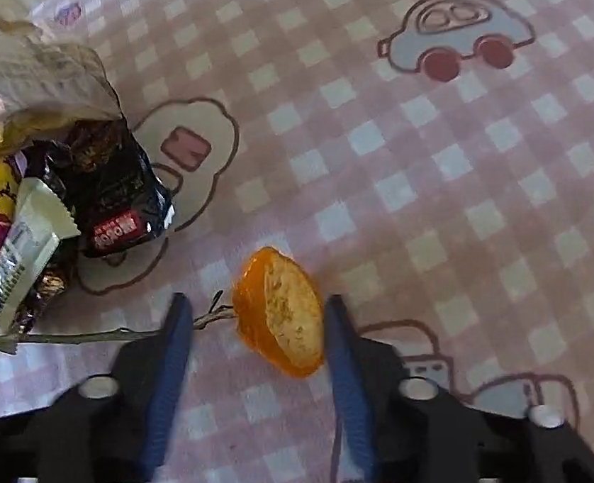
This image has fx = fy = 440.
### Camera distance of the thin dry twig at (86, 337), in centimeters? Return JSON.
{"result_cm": 16.7}

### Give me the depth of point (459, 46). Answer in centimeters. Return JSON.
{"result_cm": 16.3}

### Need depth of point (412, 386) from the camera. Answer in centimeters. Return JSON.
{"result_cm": 8.1}

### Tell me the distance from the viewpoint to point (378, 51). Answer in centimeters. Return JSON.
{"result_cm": 17.1}

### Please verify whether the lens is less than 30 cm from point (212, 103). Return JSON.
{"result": true}

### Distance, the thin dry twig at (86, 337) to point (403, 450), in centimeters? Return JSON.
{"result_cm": 14.4}

